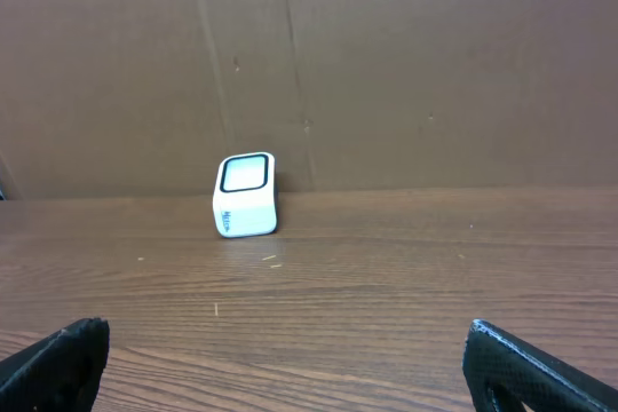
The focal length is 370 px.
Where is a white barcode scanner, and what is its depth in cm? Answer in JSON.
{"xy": [244, 199], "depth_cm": 52.9}
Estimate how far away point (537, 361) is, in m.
0.070
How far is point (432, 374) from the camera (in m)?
0.292
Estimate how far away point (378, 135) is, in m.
0.592
